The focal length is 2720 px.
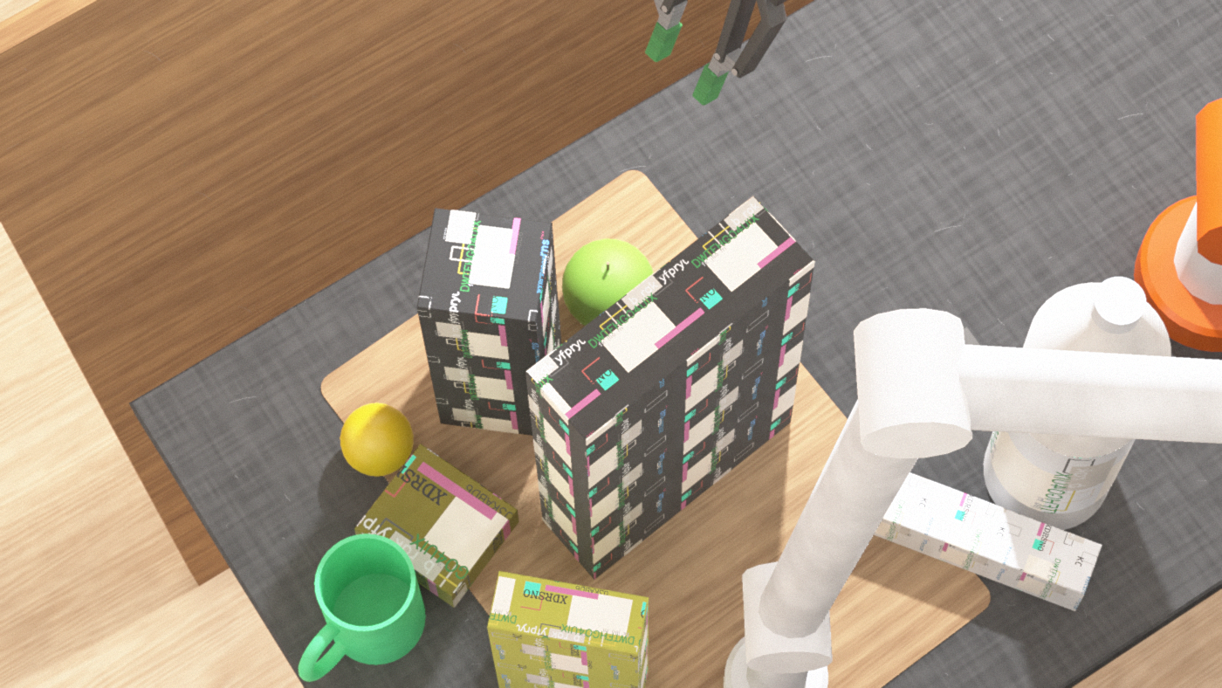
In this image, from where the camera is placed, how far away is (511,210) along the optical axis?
6.434ft

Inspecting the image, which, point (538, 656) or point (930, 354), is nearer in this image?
point (930, 354)

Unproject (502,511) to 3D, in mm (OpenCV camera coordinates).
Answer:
(-74, 114, 1846)

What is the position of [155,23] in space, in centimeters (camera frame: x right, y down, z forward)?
(-30.5, -21.5, 181.8)

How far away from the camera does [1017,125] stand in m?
1.98

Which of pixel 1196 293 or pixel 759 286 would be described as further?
pixel 1196 293

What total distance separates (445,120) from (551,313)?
0.44 meters

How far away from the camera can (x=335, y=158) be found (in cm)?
214.1

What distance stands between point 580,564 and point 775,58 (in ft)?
1.36

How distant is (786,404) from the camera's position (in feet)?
6.07

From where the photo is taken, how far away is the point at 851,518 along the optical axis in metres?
1.42

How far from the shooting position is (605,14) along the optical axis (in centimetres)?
220.7

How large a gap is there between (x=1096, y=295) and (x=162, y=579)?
4.657ft

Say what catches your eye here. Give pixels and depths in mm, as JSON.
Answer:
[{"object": "mug", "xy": [365, 605], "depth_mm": 1850}]

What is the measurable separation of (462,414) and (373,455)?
2.78 inches

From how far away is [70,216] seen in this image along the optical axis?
197.0 centimetres

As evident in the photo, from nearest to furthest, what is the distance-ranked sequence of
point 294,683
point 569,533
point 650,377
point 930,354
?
point 930,354
point 650,377
point 569,533
point 294,683

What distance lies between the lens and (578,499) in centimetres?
172.3
